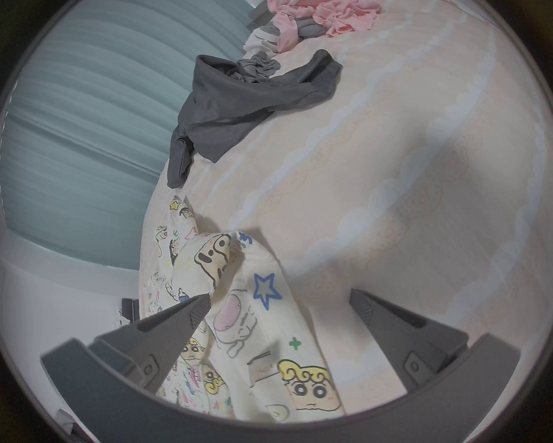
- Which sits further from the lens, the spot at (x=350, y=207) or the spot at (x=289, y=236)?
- the spot at (x=289, y=236)
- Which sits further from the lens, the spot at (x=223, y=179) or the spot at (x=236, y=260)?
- the spot at (x=223, y=179)
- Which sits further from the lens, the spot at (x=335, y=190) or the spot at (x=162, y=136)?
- the spot at (x=162, y=136)
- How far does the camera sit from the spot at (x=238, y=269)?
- approx. 0.127 m
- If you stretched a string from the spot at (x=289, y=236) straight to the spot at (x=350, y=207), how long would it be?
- approx. 0.047 m
